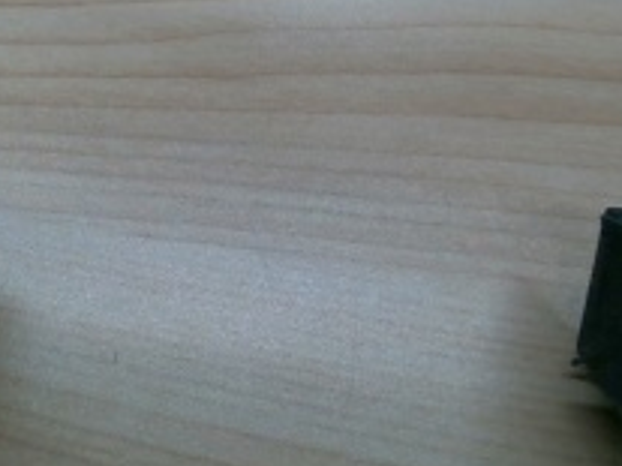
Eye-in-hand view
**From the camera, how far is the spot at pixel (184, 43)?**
12.3 cm

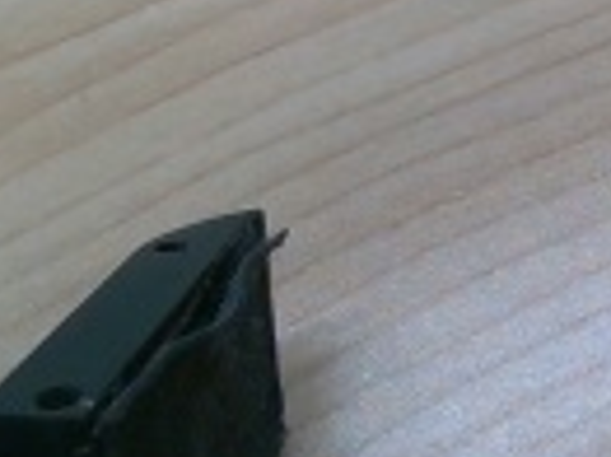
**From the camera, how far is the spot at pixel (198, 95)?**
13.0 cm

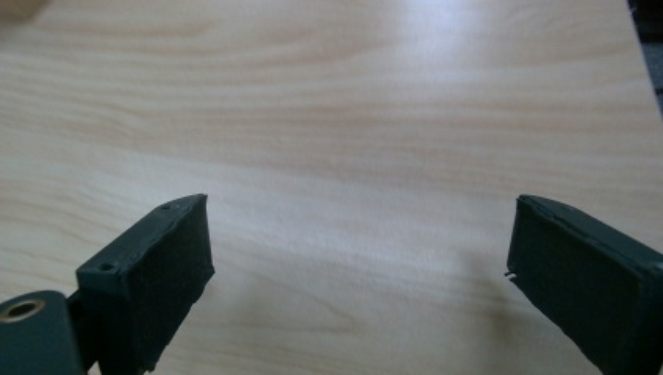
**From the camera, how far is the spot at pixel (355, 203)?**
13.5 cm

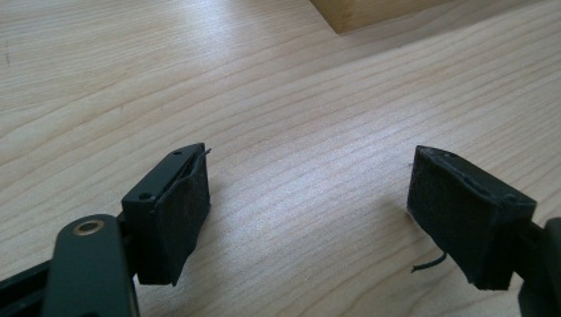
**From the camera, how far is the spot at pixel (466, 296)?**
9.2 cm

